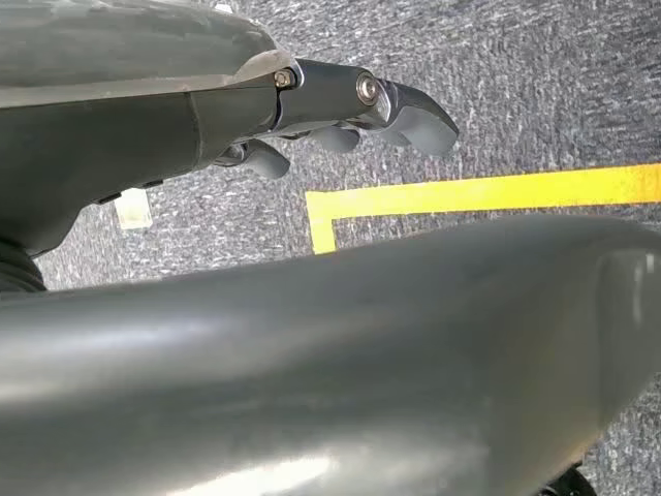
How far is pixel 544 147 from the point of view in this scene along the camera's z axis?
58.4cm

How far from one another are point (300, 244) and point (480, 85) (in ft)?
1.336

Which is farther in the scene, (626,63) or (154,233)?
(154,233)

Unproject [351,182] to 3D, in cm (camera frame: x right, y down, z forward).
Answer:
(3.5, -10.9, 74.5)

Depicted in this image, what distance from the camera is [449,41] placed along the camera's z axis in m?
0.611

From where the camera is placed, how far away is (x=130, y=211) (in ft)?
3.472

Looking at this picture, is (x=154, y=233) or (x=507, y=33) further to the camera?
(x=154, y=233)

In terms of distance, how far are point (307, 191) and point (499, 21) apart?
393 millimetres

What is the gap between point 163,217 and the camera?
3.298 ft

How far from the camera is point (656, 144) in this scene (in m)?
0.524

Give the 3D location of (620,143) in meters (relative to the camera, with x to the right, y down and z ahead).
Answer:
(0.357, -0.129, 0.541)

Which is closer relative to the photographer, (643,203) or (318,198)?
(643,203)

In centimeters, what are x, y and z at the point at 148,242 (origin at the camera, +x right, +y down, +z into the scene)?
(-43.0, -1.3, 105.2)

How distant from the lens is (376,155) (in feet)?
2.329

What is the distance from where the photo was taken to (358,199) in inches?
29.29

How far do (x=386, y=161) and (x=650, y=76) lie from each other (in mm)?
349

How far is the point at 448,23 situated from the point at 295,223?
409mm

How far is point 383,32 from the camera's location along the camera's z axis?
65.4 centimetres

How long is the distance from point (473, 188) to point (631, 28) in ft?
0.847

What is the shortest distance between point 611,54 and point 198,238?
2.589 feet

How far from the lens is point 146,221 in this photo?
104.0 centimetres
